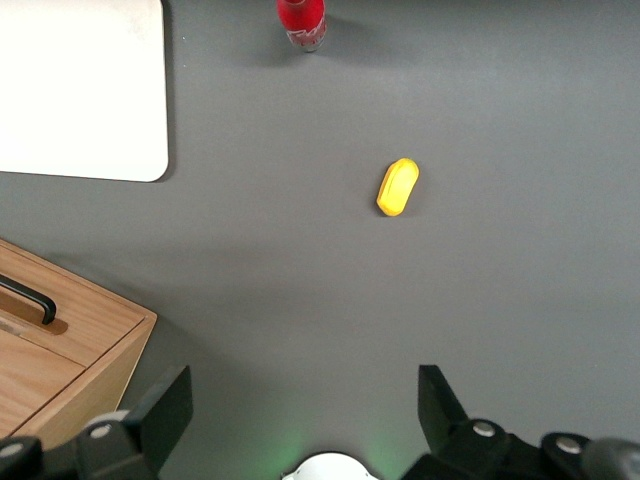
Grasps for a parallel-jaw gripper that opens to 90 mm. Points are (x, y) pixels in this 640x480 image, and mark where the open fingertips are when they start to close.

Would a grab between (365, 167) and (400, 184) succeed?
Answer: No

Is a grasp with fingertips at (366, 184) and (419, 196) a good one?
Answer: Yes

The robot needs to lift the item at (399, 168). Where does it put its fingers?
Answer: [[376, 177], [412, 193]]

